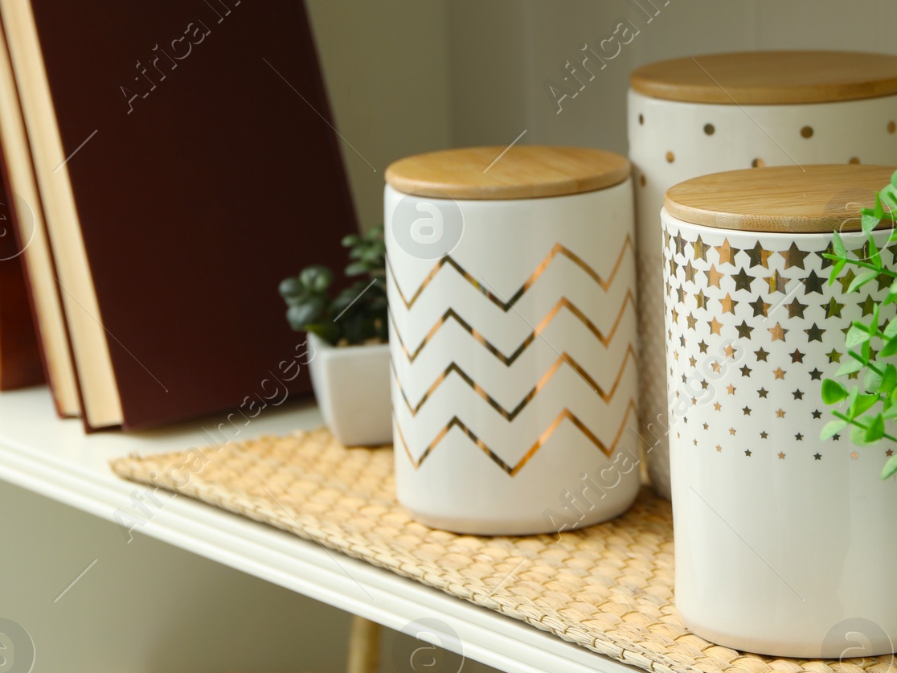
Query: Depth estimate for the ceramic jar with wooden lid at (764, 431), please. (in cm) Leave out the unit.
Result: 103.0
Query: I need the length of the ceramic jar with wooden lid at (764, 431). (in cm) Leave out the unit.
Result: 17.5
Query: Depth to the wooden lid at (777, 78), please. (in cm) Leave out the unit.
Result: 116.8
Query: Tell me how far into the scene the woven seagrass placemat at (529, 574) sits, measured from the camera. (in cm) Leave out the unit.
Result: 112.2
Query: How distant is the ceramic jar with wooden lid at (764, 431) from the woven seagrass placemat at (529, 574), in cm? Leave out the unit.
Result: 14.4
